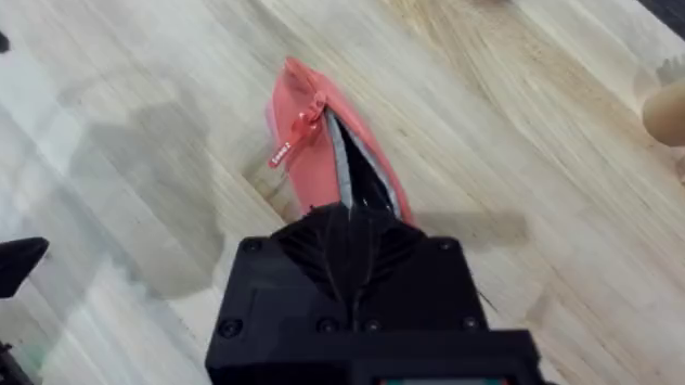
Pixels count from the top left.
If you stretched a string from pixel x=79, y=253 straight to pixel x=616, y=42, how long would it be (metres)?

0.575 m

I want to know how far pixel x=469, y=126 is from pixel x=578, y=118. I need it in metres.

0.104 m

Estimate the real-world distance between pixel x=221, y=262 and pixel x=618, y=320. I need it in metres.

0.374 m

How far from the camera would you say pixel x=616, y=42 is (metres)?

0.387 m

